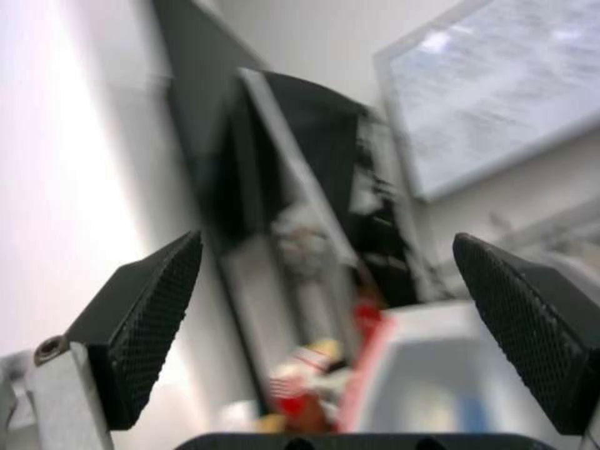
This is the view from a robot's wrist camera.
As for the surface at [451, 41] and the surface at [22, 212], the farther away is the surface at [451, 41].
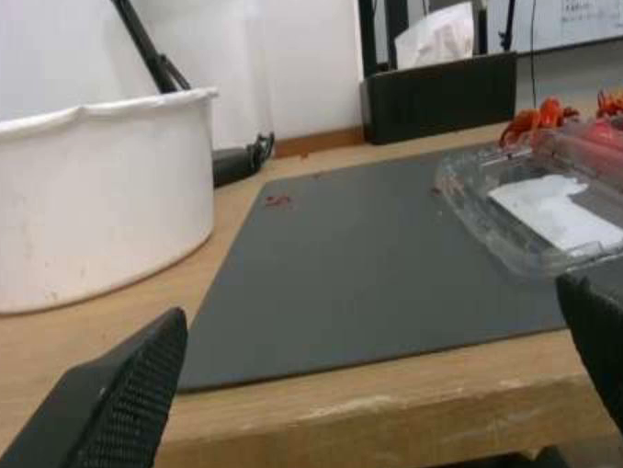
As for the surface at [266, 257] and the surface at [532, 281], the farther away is the surface at [266, 257].
